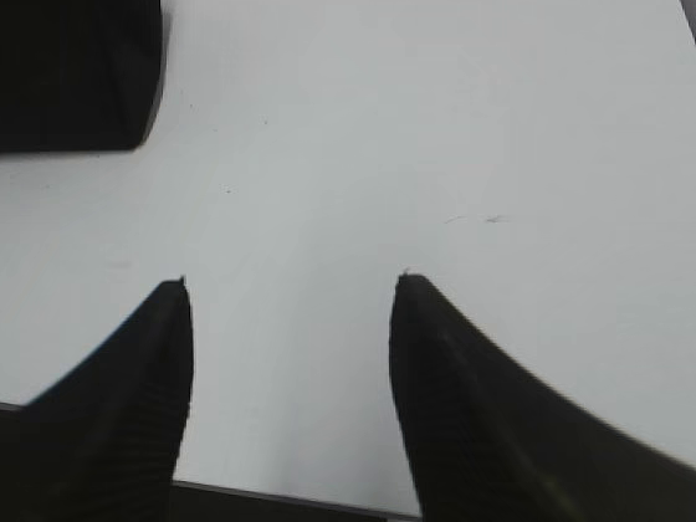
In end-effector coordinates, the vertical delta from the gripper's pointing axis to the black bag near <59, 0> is 3.4 centimeters up.
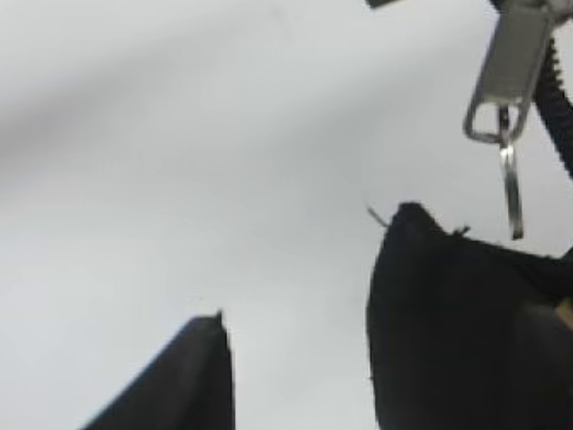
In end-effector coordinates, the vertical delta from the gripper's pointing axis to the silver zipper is 5.2 centimeters up.
